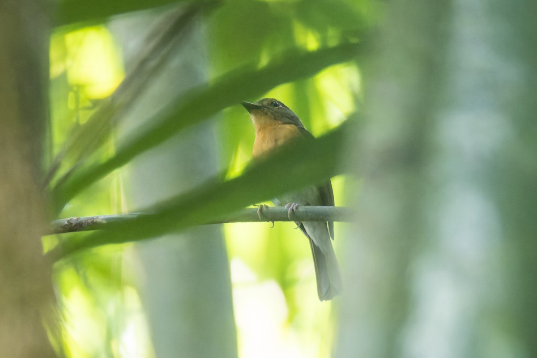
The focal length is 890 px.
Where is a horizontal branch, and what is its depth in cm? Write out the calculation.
Location: (231, 219)
Opposite edges: (51, 225), (351, 212)
Size in pixels = √((351 − 51)² + (225 − 212)²) = 300 px
True size ≈ 20.0 cm
Distance from the camera = focal length × true size / size in pixels = 890 × 20.0 / 300 = 59.3 cm
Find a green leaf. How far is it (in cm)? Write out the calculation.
Location: (206, 107)
Opposite edges: (52, 191), (351, 43)
Size in pixels = √((351 − 52)² + (191 − 43)²) = 334 px
True size ≈ 20.0 cm
Distance from the camera = focal length × true size / size in pixels = 890 × 20.0 / 334 = 53.3 cm
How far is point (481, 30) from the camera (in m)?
0.43
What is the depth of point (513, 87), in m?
0.43
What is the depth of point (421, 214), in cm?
42.8
